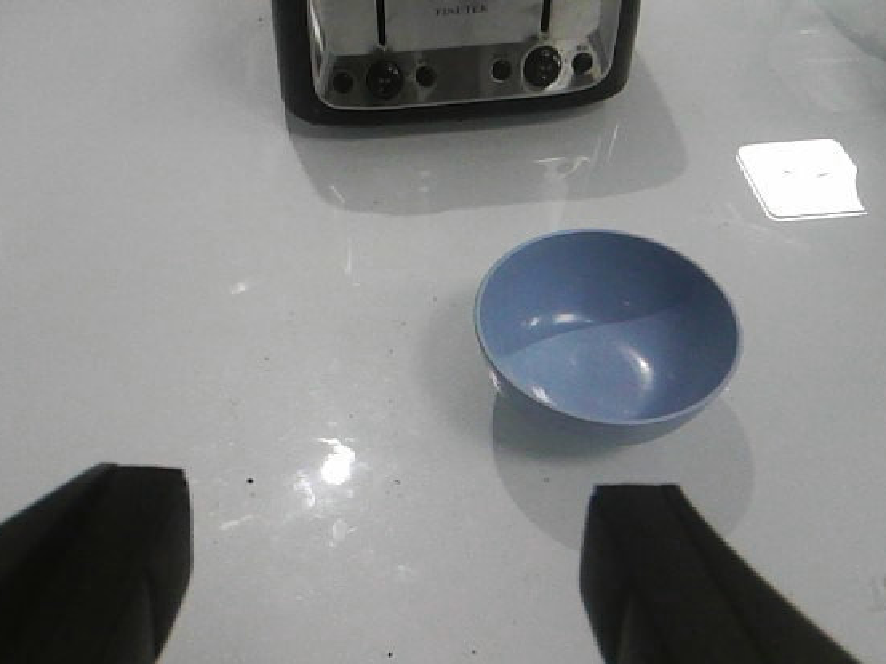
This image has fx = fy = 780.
Query: Test: the blue bowl at (606, 332) width greater than 0.3 m?
Result: no
Query: So how far away from us is the blue bowl at (606, 332) in this picture in meters?
Result: About 0.460 m.
